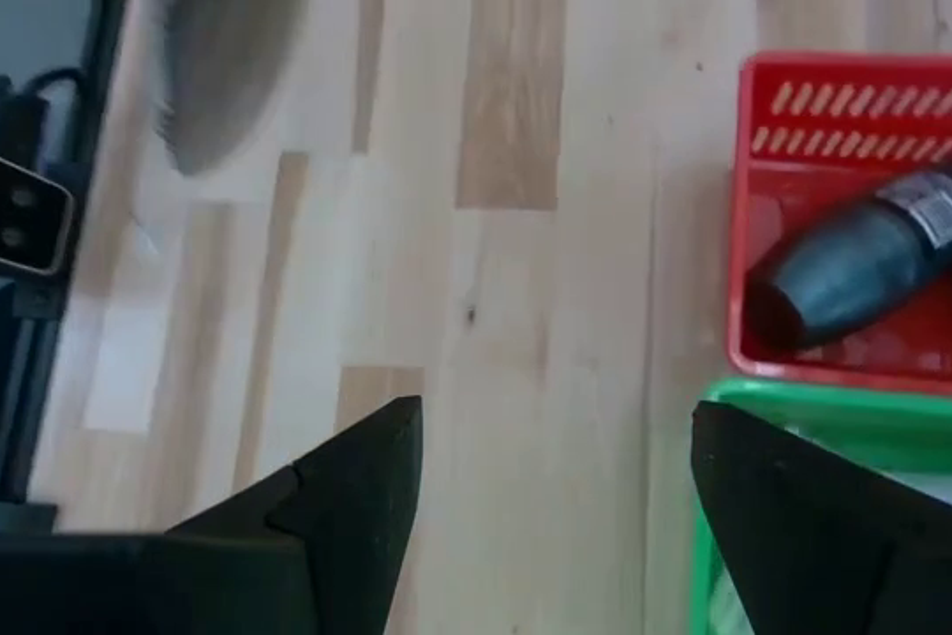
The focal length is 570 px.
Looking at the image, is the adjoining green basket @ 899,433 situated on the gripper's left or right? Right.
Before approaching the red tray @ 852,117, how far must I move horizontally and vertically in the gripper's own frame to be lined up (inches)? 4.8 inches right, 2.0 inches up.
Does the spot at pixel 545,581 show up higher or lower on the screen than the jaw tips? Lower.
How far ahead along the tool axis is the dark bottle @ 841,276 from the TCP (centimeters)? 9.2 centimeters.
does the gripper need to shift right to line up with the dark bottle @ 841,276 Yes.
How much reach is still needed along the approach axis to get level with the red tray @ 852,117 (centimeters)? 13.3 centimeters.
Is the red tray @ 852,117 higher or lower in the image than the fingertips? Higher.
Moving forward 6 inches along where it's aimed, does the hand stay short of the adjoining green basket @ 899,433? No.
